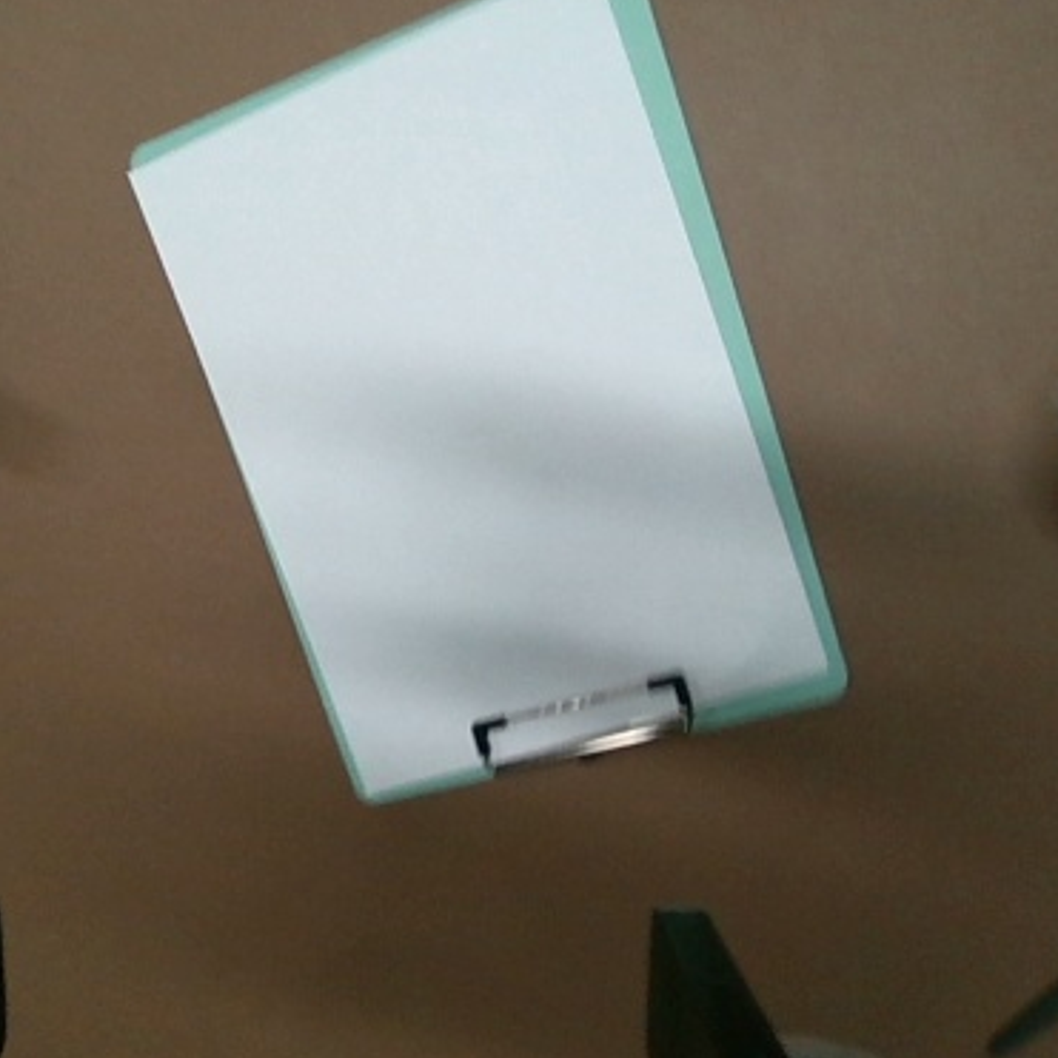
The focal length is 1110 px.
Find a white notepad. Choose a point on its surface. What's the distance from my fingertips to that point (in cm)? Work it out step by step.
Where the fingertips would meet: pixel (336, 934), depth: about 16.4 cm
White notepad: pixel (443, 255), depth: about 45.2 cm
Ahead = object depth - fingertip depth = 45.2 - 16.4 = 28.8 cm
Right of the fingertips: about 2.5 cm
Down from the fingertips: about -17.3 cm
Straight-line distance = sqrt(ahead^2 + right^2 + down^2) = sqrt(28.8^2 + 2.5^2 + (-17.3)^2) = 33.7 cm
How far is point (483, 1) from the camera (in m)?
0.428
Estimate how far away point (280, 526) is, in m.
0.495
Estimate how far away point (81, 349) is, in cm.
50.1
